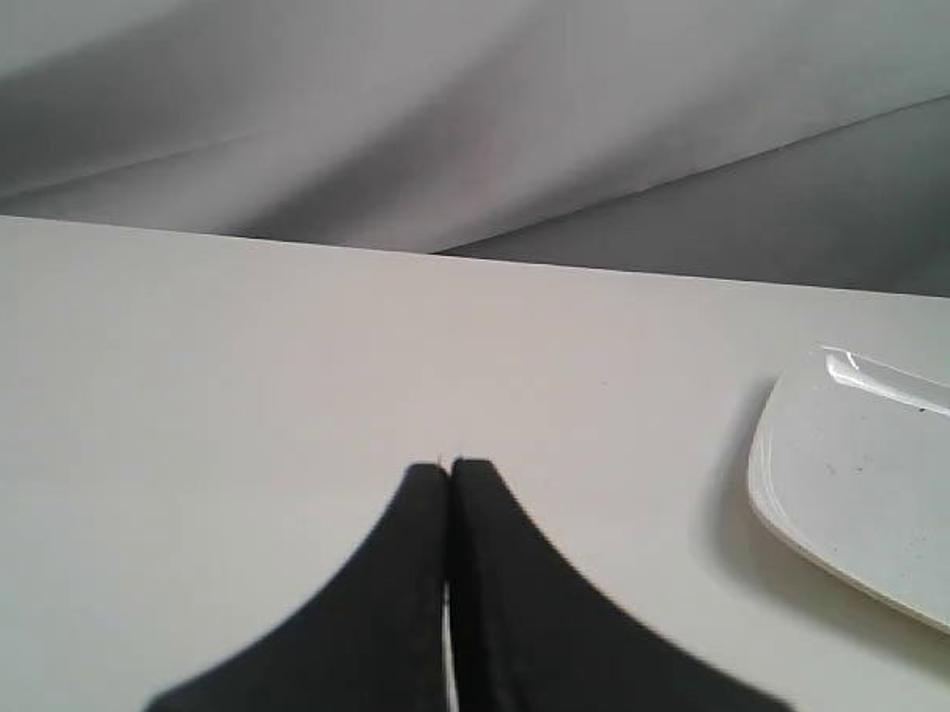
### How far must I translate sideways so my jaws align with the plate near 856,480, in cm? Roughly is fine.
24 cm to the right, approximately.

### How far must I push the gripper forward so the fingertips line up with the plate near 856,480, in cm? Roughly is fine.
About 29 cm.

